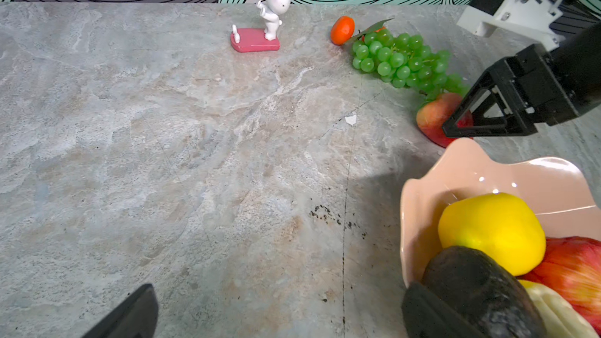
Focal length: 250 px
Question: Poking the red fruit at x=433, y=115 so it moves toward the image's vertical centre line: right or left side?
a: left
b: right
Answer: b: right

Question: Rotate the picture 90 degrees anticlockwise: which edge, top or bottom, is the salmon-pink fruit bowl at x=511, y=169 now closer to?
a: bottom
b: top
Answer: b: top

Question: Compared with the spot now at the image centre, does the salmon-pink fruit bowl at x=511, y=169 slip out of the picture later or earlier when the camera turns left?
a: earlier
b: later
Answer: a: earlier

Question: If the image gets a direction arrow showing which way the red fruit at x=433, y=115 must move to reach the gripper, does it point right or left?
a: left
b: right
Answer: a: left

